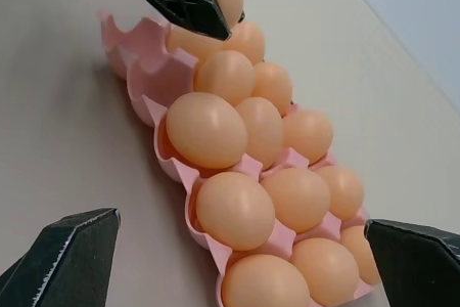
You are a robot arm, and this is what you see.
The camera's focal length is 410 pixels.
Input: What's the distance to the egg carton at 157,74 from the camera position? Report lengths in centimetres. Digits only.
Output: 26
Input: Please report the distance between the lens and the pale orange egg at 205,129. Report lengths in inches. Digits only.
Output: 8
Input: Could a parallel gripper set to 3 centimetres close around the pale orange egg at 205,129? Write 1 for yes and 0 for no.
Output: 0
